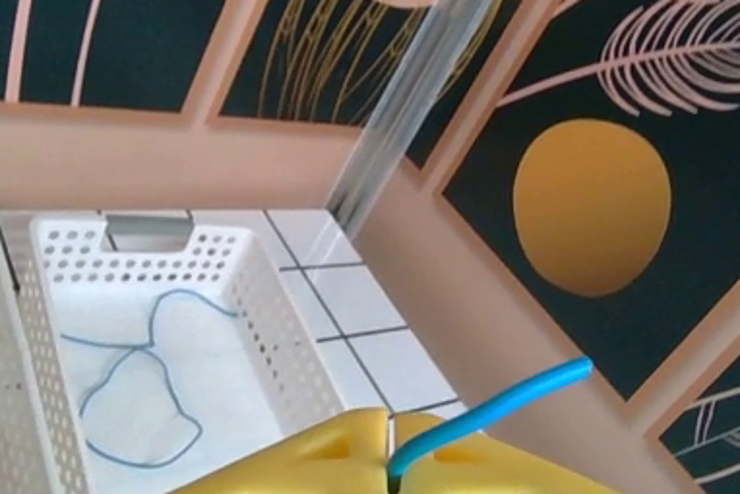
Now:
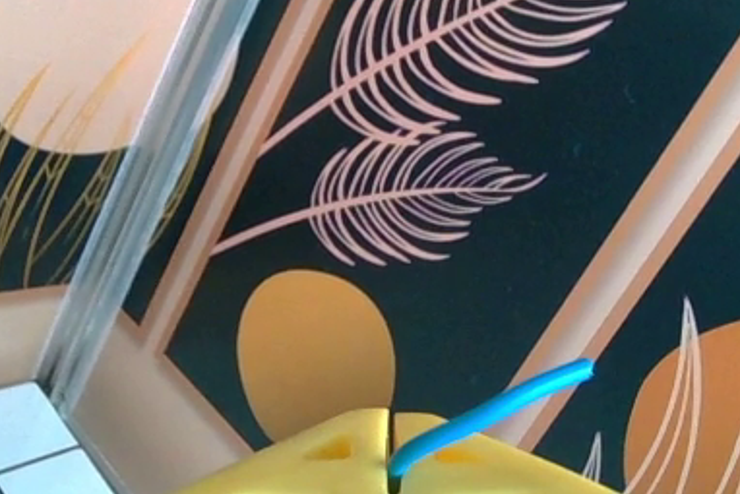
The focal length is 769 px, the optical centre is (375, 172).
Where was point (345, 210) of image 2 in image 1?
[635, 64]
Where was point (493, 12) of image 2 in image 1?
out of view
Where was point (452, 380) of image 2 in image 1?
[728, 222]
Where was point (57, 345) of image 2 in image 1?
[346, 181]
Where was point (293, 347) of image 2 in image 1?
[568, 190]
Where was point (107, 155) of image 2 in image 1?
[414, 12]
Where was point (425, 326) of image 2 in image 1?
[705, 171]
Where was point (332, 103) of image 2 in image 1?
out of view
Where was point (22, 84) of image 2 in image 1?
out of view
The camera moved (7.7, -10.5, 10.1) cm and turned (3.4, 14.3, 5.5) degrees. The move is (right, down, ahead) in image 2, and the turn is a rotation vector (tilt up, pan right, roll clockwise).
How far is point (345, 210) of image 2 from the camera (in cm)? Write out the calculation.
Match in image 1: (635, 64)
Lens distortion: small
Corrected for the turn = (635, 64) rotated by (-3.4, -14.3, -5.5) degrees = (424, 100)
Parallax in y = 100 - 210 = -110 px
Pixels from centre = 100 - 172 = -72 px
Depth = (focal length * move down - pixels from centre * move ahead) / parallax = (769 * (-10.5) - (-72) * 10.1) / (-110) = (-8074.5 - (-727.2)) / (-110) = -7347.3 / (-110) = 66.8 cm
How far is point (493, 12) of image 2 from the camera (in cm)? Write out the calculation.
Match in image 1: out of view, so can't triangulate
Estimated depth ~ 59.1 cm
